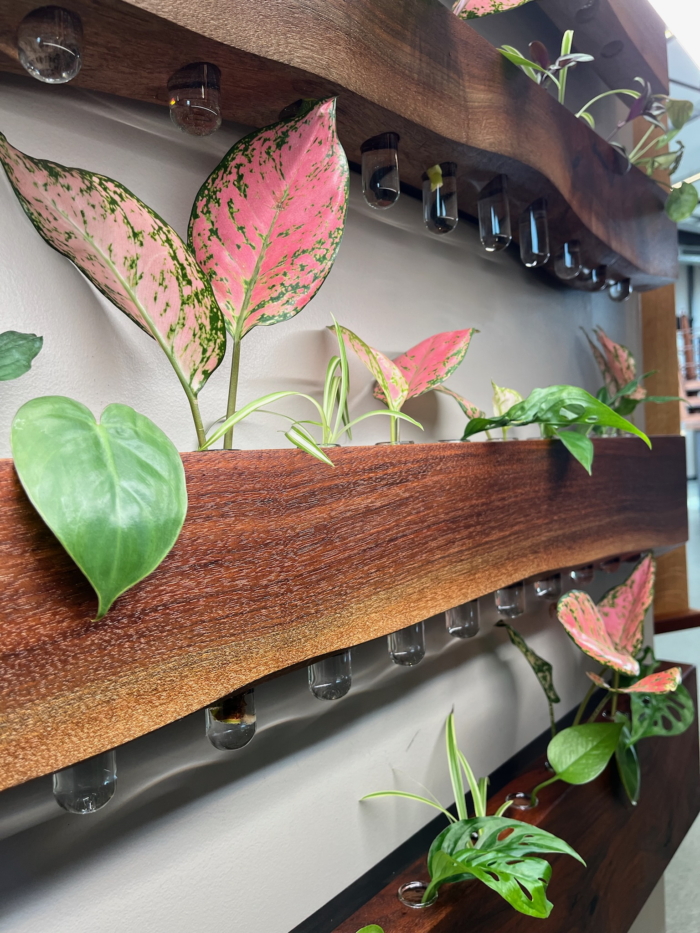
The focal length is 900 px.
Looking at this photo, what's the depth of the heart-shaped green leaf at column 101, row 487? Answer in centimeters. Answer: I'd say 31.6 cm.
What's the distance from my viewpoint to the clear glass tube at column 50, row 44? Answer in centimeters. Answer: Close to 38.7 cm.
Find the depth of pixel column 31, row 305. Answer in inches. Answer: About 16.8 in from the camera.
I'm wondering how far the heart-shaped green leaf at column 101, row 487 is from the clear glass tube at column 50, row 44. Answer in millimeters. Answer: roughly 205 mm
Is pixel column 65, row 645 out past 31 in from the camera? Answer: no
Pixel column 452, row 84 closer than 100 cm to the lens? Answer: yes
